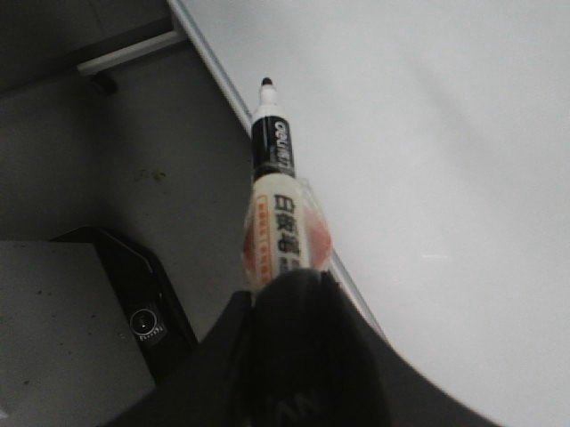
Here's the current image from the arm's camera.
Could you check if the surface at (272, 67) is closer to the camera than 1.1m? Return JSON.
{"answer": true}
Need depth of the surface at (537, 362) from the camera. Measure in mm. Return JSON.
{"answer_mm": 313}
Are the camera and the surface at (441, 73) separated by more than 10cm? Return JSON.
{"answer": true}
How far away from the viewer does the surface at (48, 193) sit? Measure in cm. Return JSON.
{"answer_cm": 110.4}
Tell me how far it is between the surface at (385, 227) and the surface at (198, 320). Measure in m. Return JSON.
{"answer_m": 0.775}
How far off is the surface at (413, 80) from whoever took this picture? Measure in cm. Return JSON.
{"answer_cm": 33.4}
